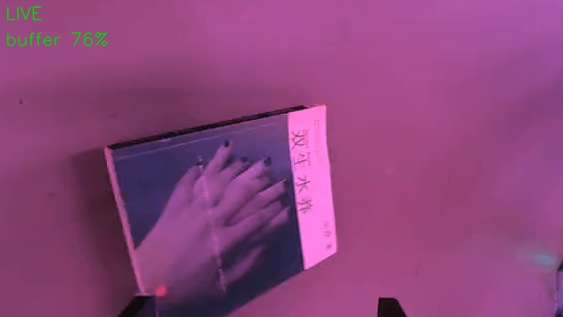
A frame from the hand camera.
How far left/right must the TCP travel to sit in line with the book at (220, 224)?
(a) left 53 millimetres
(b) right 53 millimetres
a
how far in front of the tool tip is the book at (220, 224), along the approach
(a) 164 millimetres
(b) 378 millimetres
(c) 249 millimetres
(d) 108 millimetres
a
